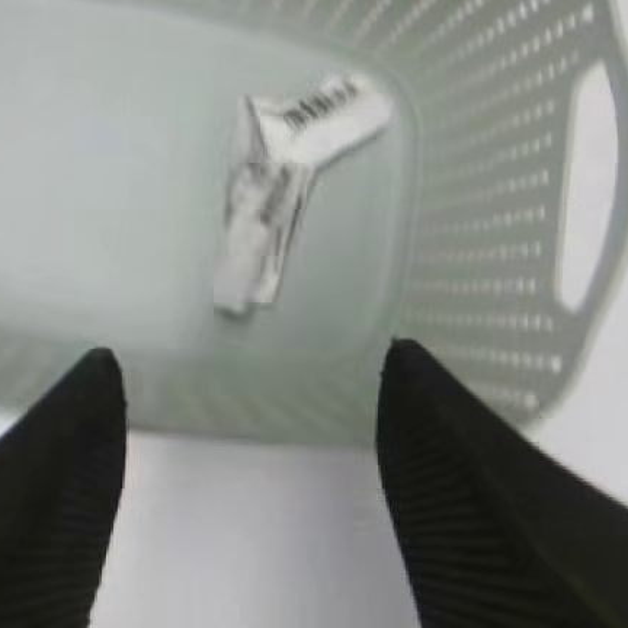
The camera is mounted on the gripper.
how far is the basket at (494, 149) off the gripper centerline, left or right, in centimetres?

Just about 7.4 cm to the right.

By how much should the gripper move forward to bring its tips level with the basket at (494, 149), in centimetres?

10.7 cm along the approach axis.

